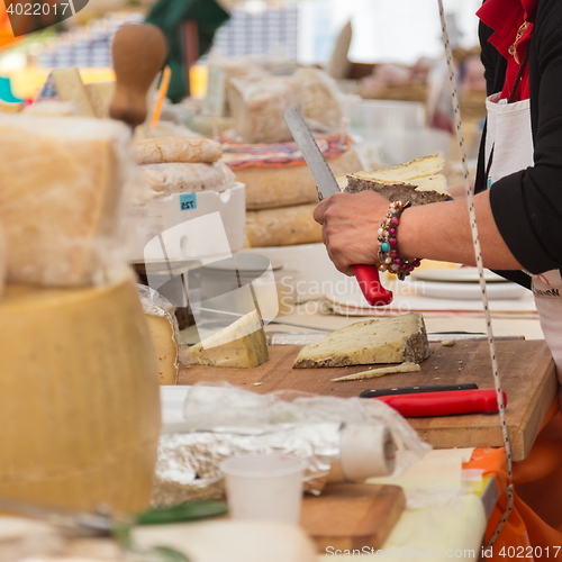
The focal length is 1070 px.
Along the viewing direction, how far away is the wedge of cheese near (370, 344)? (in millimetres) 1362 millimetres.
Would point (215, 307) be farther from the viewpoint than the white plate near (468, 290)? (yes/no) No.
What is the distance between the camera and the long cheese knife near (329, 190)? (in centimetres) 132.9 centimetres.
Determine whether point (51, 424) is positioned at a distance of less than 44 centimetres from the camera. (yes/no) No.
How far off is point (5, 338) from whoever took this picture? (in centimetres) 82.7 centimetres.
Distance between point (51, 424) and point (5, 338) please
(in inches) 3.0 inches.
